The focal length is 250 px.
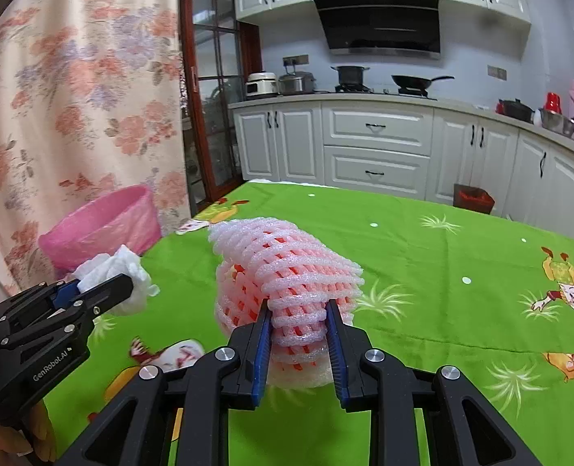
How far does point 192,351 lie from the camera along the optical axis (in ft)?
0.67

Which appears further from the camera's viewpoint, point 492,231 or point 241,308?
point 492,231

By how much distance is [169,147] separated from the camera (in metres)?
0.67

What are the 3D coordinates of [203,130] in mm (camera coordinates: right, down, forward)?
(-676, -829, 1823)

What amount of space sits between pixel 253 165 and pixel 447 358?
2.05m

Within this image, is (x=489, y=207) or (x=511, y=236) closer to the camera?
(x=511, y=236)

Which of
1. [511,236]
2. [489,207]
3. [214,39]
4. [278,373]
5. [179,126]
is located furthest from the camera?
[214,39]

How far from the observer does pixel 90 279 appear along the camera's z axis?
0.15m

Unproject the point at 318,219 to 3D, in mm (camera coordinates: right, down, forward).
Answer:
(49, -21, 384)

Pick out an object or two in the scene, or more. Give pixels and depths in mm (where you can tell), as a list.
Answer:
- foam fruit net [288,271]
- tissue [113,271]: 151 mm
- small red-lined bin [473,197]: 1123 mm

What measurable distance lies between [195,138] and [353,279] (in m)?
2.05

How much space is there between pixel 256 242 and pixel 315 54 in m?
2.31

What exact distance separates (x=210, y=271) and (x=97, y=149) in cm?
45.7

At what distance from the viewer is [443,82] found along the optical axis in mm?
1409

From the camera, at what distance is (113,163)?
0.51 m

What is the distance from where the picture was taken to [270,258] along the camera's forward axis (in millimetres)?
111

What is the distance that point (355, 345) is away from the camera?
80mm

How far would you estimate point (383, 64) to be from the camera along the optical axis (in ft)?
5.17
